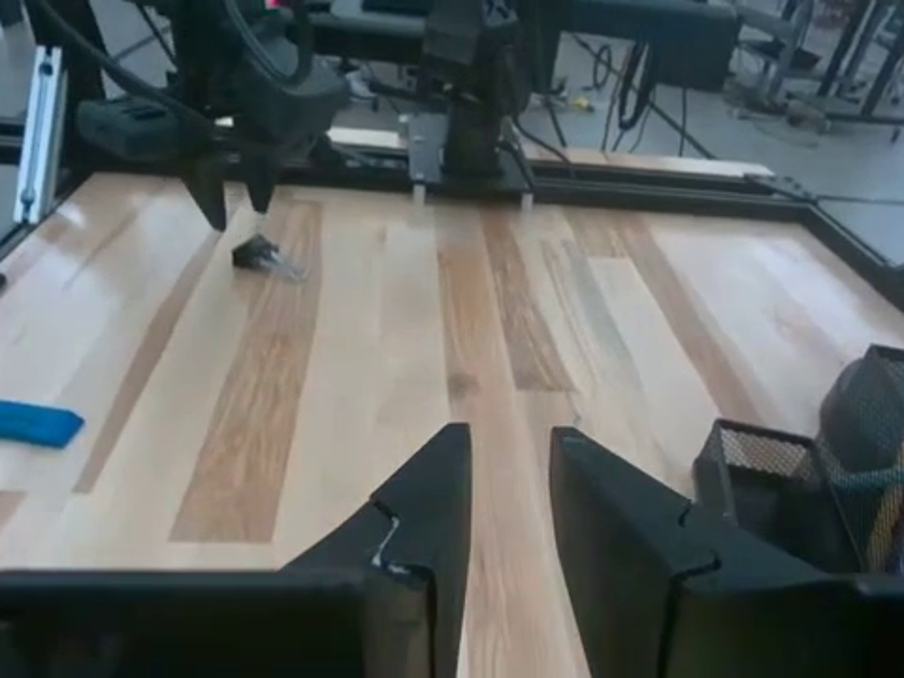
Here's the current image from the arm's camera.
Robot, how far forward along the approach axis is the clip from your fingertips?
37.0 centimetres ahead.
Along the viewing direction, how far away is the eraser?
31.4 centimetres or so.
Lateral shift needed to align the end effector with the eraser?
23.3 centimetres left, roughly.
What side-to-side motion aligns the claw with the clip?
Close to 15.8 centimetres left.
